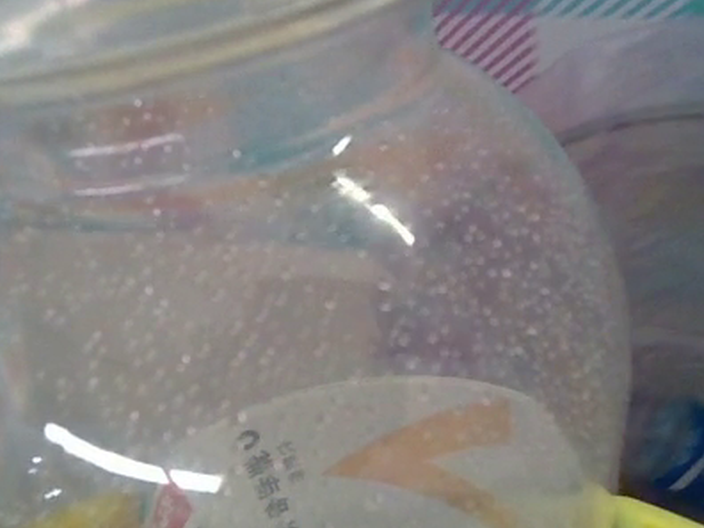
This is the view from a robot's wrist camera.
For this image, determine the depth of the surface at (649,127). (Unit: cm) approximately 33.4 cm
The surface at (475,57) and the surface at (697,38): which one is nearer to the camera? the surface at (697,38)
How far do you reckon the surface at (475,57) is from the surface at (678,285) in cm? approximately 19.9 cm
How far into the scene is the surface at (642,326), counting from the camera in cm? approximately 44.9 cm
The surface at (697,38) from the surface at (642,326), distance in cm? approximately 19.8 cm
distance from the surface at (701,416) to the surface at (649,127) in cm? approximately 22.0 cm
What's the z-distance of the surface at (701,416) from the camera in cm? approximately 45.2 cm
